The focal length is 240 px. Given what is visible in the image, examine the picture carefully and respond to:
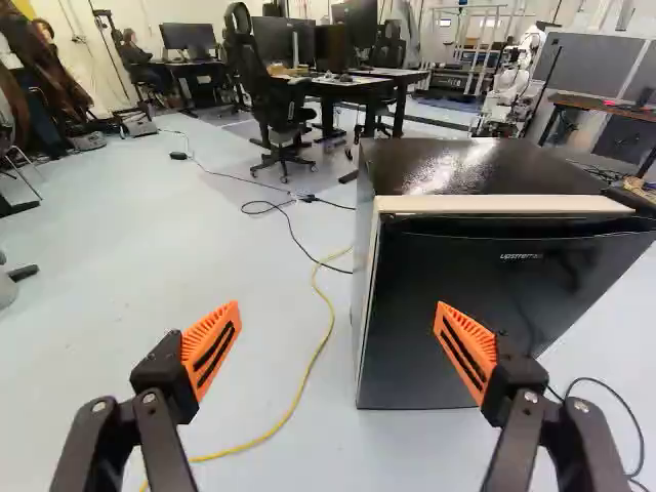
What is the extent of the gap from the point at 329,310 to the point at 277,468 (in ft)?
2.047

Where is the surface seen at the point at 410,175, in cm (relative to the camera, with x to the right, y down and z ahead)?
(14.3, -15.9, 48.2)

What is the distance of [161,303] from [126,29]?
5.533 m

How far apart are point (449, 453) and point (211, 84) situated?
6.228 m

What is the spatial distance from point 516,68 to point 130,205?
11.494 ft

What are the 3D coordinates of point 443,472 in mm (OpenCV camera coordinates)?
(326, 670, 746)

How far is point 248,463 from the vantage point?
29.98 inches

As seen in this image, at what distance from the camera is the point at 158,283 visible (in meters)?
1.348

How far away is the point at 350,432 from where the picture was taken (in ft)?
2.717

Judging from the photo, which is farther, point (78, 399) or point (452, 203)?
point (78, 399)

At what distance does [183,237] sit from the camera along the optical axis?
1.674m

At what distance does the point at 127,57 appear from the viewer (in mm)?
4112

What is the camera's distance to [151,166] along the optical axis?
2655mm

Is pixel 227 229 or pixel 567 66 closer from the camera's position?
pixel 227 229

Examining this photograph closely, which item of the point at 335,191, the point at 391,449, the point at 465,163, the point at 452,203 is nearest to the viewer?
the point at 452,203

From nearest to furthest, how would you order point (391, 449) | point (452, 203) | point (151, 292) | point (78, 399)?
point (452, 203), point (391, 449), point (78, 399), point (151, 292)

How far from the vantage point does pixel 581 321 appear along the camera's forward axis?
3.889 feet

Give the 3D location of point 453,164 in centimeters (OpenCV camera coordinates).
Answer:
(24.8, -19.8, 52.4)

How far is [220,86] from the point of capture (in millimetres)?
4595

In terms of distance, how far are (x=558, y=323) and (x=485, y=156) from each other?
1.344 ft

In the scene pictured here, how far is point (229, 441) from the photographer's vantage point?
808mm

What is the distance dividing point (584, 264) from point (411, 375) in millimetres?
478
